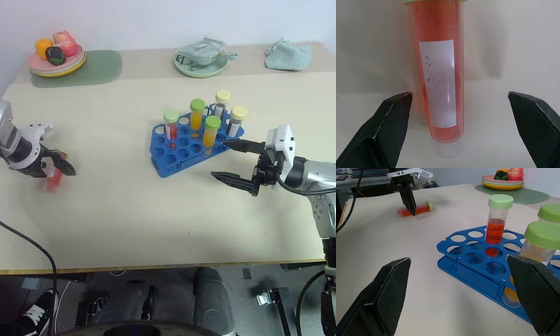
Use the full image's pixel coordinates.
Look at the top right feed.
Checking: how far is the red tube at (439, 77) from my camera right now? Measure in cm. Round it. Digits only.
8
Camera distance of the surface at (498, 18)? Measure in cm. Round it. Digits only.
9
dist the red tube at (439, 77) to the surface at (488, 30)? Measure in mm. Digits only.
48
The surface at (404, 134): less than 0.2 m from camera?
yep
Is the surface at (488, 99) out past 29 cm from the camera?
nope
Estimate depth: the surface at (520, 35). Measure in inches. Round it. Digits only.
4
